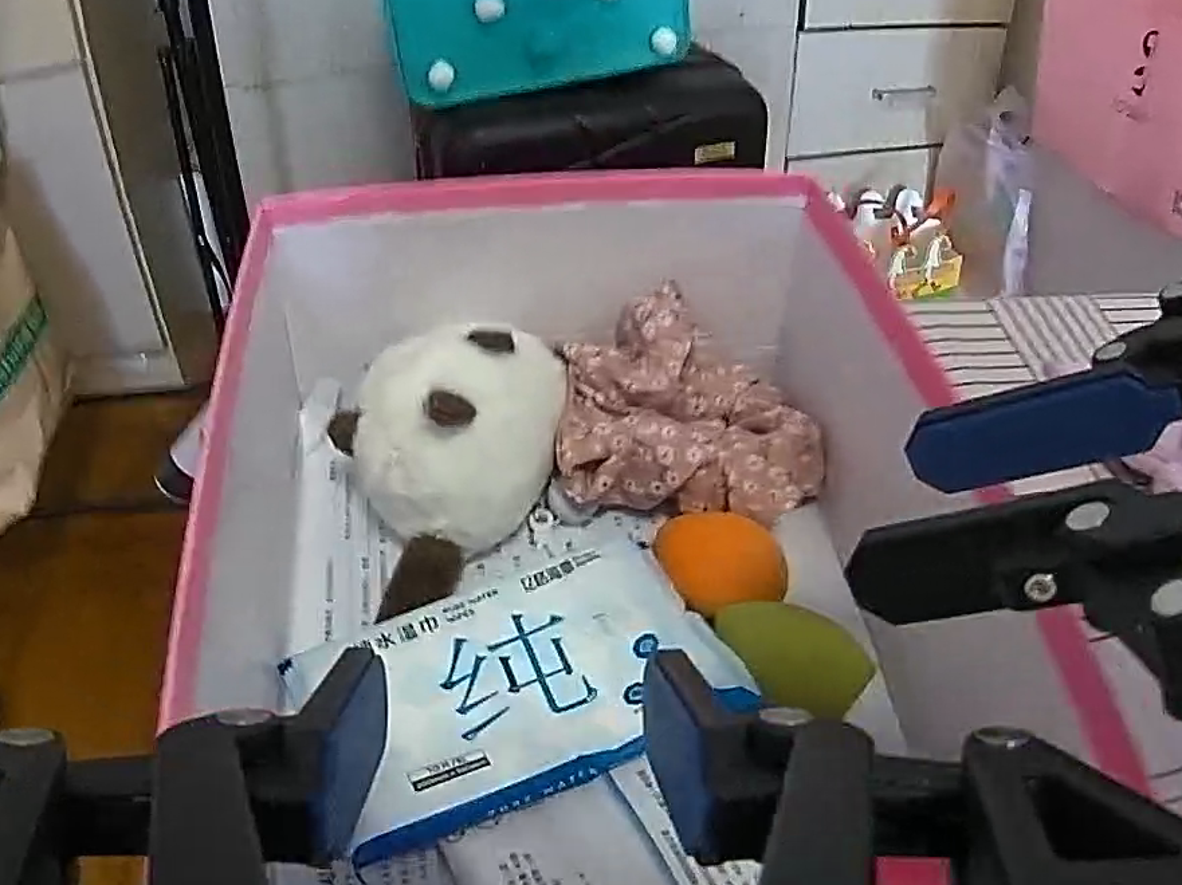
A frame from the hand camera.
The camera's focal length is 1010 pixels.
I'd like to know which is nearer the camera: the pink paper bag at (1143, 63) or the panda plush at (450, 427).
panda plush
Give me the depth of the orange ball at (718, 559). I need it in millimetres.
315
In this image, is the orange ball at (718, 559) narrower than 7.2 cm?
yes
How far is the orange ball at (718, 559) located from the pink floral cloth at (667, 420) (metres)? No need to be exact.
0.06
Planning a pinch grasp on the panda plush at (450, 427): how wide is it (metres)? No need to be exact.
0.07
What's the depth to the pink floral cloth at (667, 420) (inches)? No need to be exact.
14
